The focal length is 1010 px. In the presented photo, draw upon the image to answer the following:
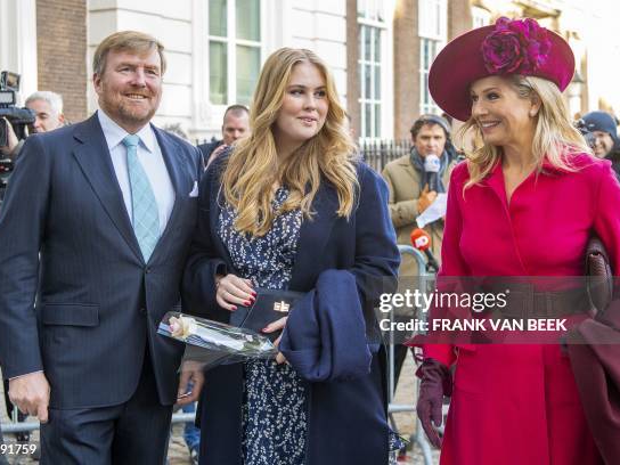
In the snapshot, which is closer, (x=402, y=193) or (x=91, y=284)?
(x=91, y=284)

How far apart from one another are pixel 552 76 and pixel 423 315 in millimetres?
2054

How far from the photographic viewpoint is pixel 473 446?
333 cm

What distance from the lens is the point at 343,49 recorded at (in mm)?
17879

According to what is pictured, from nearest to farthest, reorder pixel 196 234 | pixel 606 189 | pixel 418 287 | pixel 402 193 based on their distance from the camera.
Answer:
pixel 606 189 → pixel 196 234 → pixel 418 287 → pixel 402 193

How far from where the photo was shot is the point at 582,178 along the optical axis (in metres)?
3.22

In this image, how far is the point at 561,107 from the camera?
3.34 m

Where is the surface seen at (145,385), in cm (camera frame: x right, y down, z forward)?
(-60, 56, 365)

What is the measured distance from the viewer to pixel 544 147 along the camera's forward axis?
128 inches

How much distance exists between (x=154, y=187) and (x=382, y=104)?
58.2 feet

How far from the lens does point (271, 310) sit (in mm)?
3470

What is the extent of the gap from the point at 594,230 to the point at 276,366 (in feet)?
3.89

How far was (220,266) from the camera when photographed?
142 inches

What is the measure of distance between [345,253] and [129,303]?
788 millimetres

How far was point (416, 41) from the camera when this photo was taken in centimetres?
2192

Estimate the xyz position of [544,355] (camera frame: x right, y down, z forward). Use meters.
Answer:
(0.75, 0.39, 3.24)

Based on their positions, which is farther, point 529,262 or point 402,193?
point 402,193

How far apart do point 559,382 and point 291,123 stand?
1280mm

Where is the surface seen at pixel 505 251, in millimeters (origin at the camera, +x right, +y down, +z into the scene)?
(637, 61, 3278)

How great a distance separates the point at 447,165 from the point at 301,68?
4.25 metres

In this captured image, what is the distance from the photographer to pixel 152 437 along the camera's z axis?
3.67 metres

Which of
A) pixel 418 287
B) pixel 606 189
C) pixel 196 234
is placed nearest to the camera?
pixel 606 189

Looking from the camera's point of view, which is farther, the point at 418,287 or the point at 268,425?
the point at 418,287
